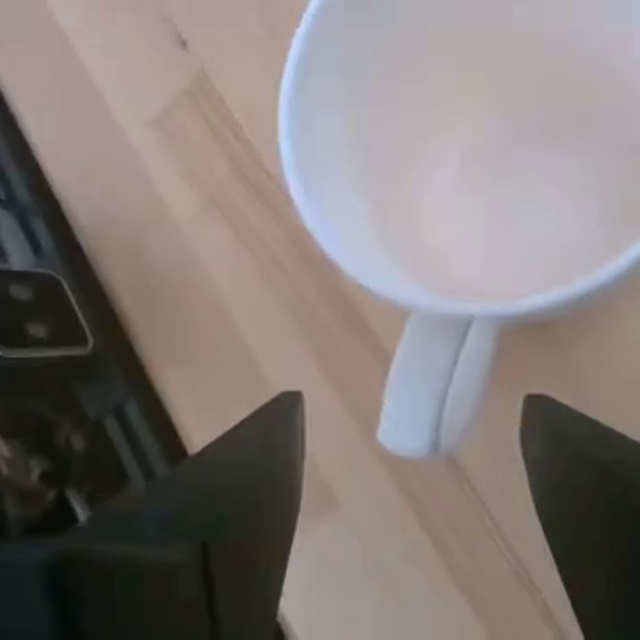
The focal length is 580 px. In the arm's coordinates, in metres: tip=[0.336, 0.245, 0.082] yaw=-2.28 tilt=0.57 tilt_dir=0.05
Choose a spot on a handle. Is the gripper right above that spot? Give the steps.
Handle: at (445, 352)
Where the gripper would land: (447, 413)
Error right in the image ≈ 0.000 m
Error up in the image ≈ 0.012 m
Image right, in the arm's axes = (cos(yaw), sin(yaw)) = (cos(-2.28), sin(-2.28)) = (-0.651, -0.759)
Image up, in the arm's axes = (-sin(yaw), cos(yaw)) = (0.759, -0.651)
Move = error right × image right + error up × image up = 0.000 × (-0.651, -0.759) + 0.012 × (0.759, -0.651) = (0.009, -0.008) m
Goal = tip + move = (0.336, 0.245) + (0.009, -0.008) = (0.345, 0.237) m
Length of the move = √(0.009² + (-0.008)²) = 0.012 m
Lined up (within 0.02 m)? 0.012 < 0.02, so yes
